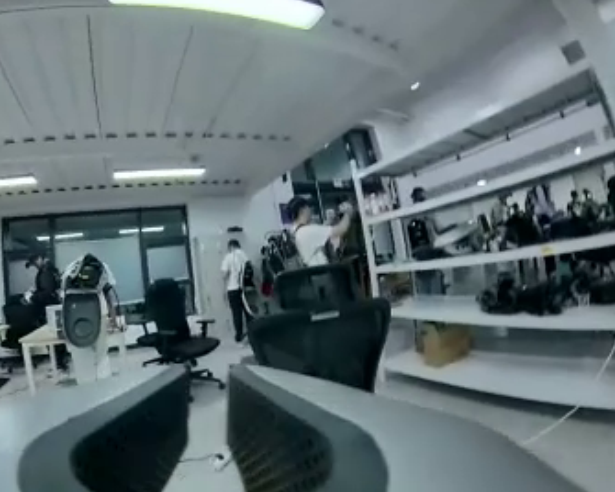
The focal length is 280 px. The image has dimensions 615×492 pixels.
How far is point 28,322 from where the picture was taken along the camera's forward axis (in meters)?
2.69

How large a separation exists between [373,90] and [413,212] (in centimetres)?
162.8

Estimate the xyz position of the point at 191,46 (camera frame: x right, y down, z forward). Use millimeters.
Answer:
(-809, -1614, 1777)

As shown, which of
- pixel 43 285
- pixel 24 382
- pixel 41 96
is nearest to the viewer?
pixel 41 96

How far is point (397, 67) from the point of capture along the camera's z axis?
2516mm

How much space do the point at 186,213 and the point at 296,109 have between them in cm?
293.9

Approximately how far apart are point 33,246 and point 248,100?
4414 millimetres

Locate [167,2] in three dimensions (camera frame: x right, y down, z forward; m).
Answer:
(-0.603, -1.262, 1.000)

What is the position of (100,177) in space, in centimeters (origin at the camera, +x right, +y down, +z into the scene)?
(-326.9, -113.0, 353.1)

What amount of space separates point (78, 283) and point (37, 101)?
1.80 m

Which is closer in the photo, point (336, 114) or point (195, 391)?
point (195, 391)

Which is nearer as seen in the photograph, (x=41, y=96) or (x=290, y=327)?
(x=290, y=327)

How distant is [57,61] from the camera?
1.28 m

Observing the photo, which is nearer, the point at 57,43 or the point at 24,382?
the point at 57,43

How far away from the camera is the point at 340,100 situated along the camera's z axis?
333.7 cm

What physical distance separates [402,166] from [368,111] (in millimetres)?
1075

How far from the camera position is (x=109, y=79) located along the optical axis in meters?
1.74

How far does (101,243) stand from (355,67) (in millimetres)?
4730

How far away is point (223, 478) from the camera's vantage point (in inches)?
52.63

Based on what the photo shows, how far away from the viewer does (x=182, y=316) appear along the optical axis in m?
2.88

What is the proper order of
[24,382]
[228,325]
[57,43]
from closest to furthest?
[57,43] → [24,382] → [228,325]

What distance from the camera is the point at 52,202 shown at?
11.130ft

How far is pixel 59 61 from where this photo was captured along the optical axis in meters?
1.29
